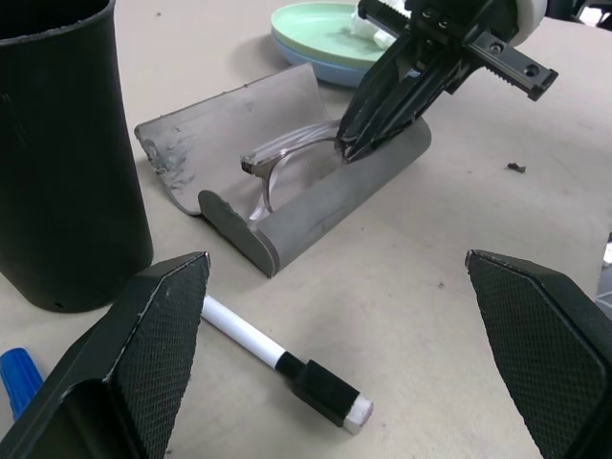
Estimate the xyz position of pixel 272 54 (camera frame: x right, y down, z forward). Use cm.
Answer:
(-3.6, -18.7, 39.9)

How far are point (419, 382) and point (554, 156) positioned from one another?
9.39 inches

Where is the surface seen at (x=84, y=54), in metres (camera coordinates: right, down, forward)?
(-0.064, -0.052, 0.108)

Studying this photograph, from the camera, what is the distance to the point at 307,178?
0.740ft

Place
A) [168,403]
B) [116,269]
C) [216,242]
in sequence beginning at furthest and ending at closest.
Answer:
[216,242] > [116,269] > [168,403]

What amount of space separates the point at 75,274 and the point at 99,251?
1.4 cm

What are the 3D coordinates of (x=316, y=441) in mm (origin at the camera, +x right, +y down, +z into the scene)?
(4, 80, 144)

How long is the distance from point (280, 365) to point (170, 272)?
0.086m

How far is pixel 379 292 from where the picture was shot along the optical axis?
0.195 metres

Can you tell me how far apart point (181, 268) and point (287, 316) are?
0.104 metres

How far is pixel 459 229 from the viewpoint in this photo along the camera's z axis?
231 millimetres

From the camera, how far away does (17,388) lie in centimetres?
13.2

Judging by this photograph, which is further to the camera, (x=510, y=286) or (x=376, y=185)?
(x=376, y=185)

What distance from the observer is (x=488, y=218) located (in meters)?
0.241

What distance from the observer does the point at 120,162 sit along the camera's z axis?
14.4 cm

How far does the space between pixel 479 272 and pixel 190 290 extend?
72 millimetres

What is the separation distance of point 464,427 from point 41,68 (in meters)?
0.189

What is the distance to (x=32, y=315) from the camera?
0.169 m

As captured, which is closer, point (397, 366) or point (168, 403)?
point (168, 403)

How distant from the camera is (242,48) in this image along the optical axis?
411 mm

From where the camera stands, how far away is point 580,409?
0.060 m

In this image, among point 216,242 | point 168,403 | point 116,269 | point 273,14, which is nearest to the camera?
point 168,403

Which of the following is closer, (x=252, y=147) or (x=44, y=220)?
(x=44, y=220)
